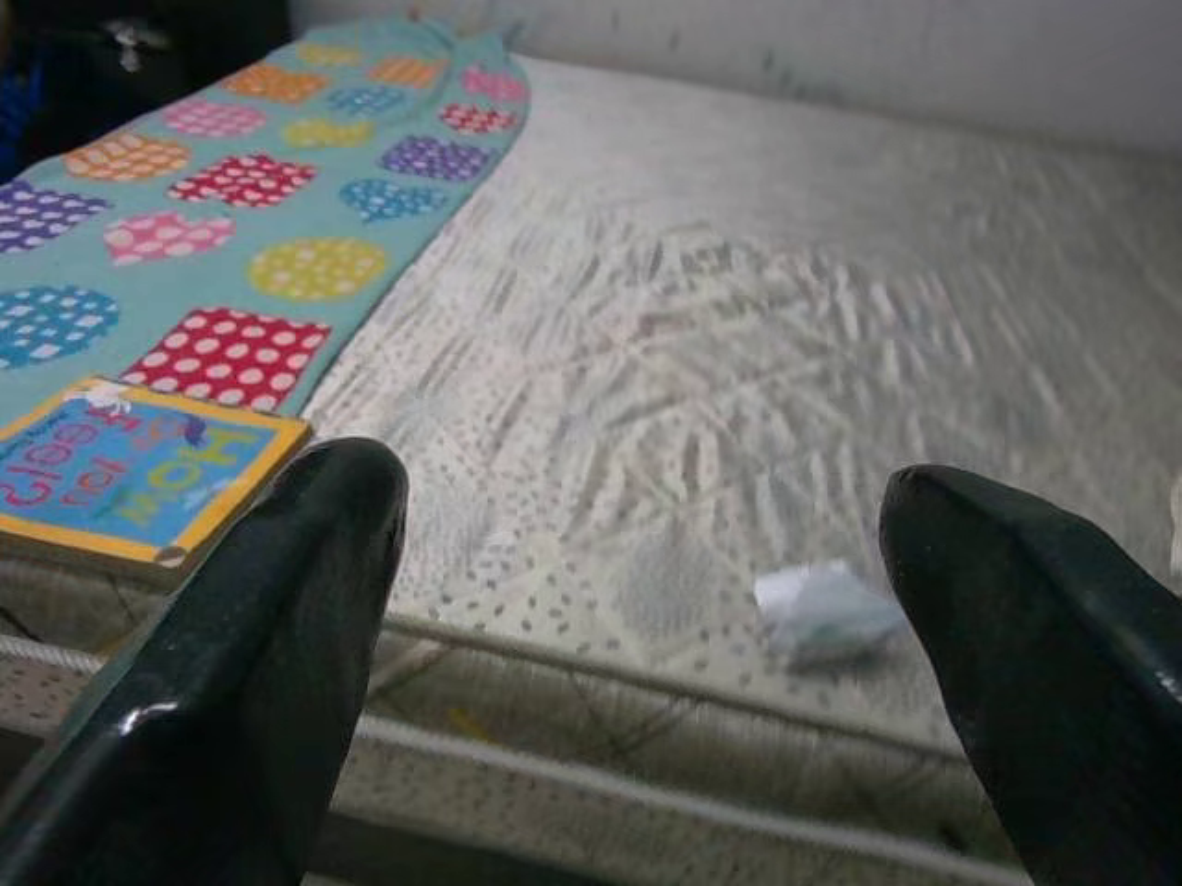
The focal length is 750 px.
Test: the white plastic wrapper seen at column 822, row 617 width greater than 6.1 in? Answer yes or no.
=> No.
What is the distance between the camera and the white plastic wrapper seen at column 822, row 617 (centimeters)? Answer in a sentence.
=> The range from the camera to the white plastic wrapper seen at column 822, row 617 is 45 cm.
